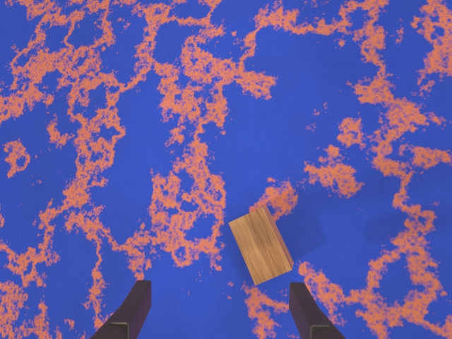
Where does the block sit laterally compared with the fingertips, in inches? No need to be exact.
right: 1 inch
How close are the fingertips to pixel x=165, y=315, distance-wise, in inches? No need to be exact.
4 inches
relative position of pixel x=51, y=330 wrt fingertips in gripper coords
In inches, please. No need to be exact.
left: 6 inches, down: 3 inches and forward: 4 inches
